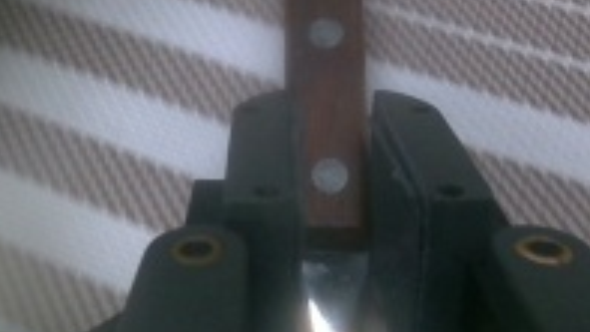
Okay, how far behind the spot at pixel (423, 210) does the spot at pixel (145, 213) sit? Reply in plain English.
How much farther the spot at pixel (145, 213) is than the spot at pixel (423, 210) from the camera: 38 millimetres.
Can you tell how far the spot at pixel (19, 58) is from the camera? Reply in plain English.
Relative to the camera, the spot at pixel (19, 58) sits at a depth of 122 millimetres.
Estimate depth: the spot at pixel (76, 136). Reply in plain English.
The distance between the lens and the spot at pixel (76, 136) is 116 millimetres.
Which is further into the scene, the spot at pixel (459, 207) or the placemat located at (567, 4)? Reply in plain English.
Between the placemat located at (567, 4) and the spot at pixel (459, 207), the one that lies farther from the camera is the placemat located at (567, 4).
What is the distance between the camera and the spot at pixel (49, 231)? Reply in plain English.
In camera coordinates, the spot at pixel (49, 231) has a depth of 110 millimetres.
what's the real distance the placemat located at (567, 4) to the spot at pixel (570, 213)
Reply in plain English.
As the crow flies, the placemat located at (567, 4) to the spot at pixel (570, 213) is 42 millimetres.
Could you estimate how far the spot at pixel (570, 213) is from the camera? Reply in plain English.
The spot at pixel (570, 213) has a depth from the camera of 109 millimetres.
